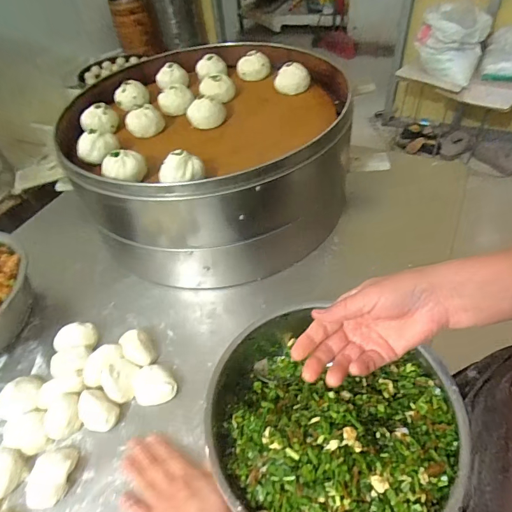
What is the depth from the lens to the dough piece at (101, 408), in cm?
47.0
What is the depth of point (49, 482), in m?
0.41
